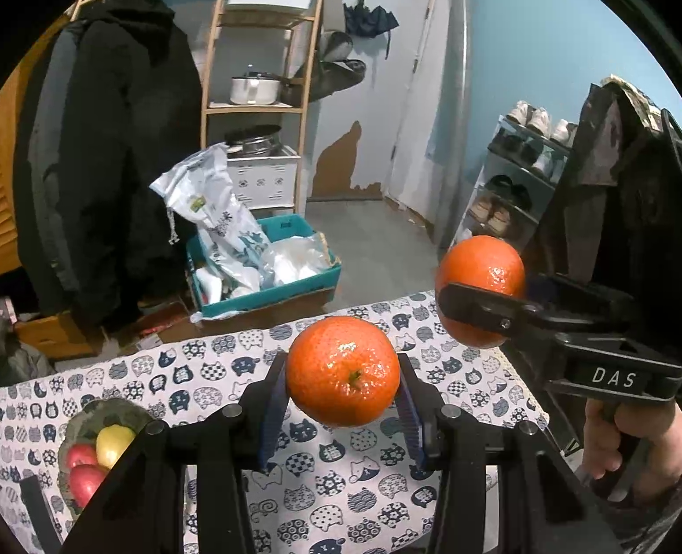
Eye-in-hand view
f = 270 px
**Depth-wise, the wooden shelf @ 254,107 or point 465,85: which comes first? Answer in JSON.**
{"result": "wooden shelf @ 254,107"}

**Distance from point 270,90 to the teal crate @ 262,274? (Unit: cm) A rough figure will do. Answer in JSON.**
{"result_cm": 54}

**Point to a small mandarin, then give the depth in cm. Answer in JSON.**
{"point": [342, 371], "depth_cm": 9}

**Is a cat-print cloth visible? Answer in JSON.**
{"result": true}

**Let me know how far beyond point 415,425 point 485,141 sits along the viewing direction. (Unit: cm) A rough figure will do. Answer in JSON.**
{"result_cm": 110}

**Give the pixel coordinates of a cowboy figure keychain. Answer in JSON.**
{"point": null}

